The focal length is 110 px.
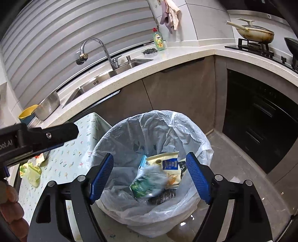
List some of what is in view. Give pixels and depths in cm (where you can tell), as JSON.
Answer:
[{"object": "yellow-green wrapper", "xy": [32, 172]}, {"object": "blue label", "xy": [168, 164], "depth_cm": 28.9}, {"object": "dark oven", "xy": [261, 119]}, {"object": "green wrapper", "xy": [147, 183], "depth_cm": 26.7}, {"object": "clear plastic bag", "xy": [197, 137]}]

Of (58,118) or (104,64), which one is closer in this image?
(58,118)

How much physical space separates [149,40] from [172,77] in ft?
2.280

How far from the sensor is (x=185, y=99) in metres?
0.660

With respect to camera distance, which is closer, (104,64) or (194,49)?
(194,49)

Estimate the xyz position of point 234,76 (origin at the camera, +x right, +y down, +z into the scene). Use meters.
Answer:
(0.509, -0.295, 0.518)

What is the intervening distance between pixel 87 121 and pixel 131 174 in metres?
0.262

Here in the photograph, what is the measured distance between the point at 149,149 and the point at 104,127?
21.1 centimetres

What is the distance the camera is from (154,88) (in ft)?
1.806

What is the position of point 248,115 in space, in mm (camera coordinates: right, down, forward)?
(642, -59, 542)

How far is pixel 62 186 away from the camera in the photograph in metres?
0.062

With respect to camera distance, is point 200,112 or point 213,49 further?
point 200,112

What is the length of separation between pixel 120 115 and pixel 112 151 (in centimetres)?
28.9

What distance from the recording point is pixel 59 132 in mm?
84

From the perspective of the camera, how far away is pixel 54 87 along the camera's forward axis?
0.775 meters

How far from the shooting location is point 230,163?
75.7cm

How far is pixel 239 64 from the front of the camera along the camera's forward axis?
427mm

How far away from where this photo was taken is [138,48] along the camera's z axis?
922mm
